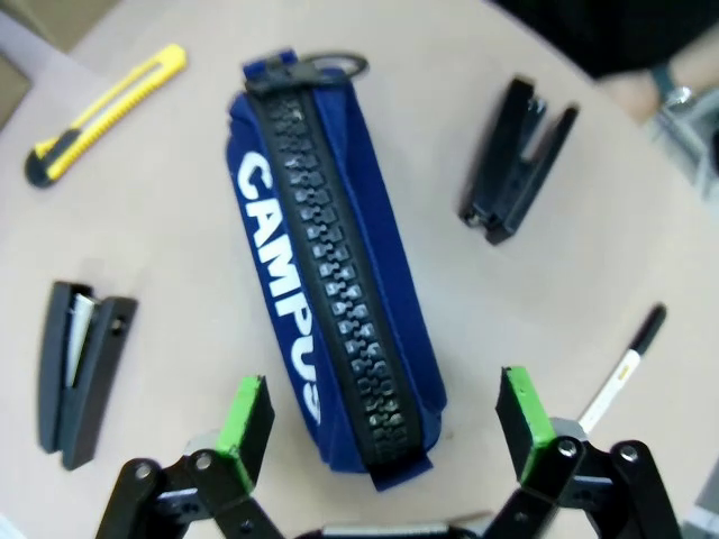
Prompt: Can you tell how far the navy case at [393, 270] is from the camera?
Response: It's roughly 22.0 cm from the lens.

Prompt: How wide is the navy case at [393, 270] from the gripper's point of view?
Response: Close to 8.3 cm.

